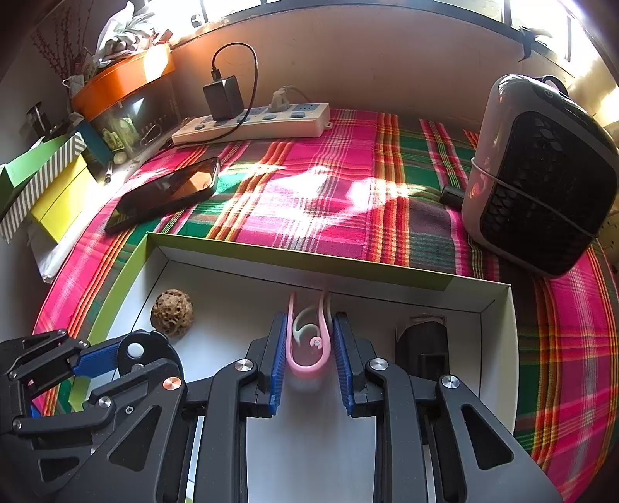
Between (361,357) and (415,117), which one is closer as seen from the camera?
(361,357)

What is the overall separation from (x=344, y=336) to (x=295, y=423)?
2.20 inches

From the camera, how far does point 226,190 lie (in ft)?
0.73

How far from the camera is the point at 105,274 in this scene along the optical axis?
182mm

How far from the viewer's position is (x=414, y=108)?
1.017 feet

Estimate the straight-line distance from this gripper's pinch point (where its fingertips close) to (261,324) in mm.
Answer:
29

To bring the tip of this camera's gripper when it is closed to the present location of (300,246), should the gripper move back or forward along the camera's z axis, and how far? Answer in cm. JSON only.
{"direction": "forward", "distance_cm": 4.0}

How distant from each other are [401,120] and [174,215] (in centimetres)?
33.5

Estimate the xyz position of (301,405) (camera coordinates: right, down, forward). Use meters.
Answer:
(-0.003, 0.075, 0.107)

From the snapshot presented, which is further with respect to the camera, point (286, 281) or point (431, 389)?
point (286, 281)

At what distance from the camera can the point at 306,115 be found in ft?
0.86

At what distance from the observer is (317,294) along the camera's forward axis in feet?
0.47

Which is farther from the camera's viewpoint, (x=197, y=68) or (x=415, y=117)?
(x=197, y=68)

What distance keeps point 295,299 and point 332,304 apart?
0.02m

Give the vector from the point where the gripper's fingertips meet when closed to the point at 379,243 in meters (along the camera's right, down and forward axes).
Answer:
(0.050, -0.048, 0.034)

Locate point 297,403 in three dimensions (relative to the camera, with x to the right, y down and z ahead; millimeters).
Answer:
(-5, 75, 108)

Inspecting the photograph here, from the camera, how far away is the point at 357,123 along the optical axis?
292mm

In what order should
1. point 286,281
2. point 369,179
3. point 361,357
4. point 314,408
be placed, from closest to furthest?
point 361,357, point 314,408, point 286,281, point 369,179

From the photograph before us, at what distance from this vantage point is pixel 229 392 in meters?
0.06

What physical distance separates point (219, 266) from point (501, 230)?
0.20 m

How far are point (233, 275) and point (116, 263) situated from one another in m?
0.15

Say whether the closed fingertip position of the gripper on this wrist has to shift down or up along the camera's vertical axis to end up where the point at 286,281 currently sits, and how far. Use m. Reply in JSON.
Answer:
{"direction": "up", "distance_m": 0.023}

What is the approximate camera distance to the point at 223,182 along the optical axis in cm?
23.3

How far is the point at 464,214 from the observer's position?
0.15 meters

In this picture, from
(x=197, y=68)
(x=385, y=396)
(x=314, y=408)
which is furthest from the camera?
(x=197, y=68)

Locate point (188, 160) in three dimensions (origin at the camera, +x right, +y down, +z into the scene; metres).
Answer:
(-0.171, -0.143, 0.292)

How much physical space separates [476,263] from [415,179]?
10.3cm
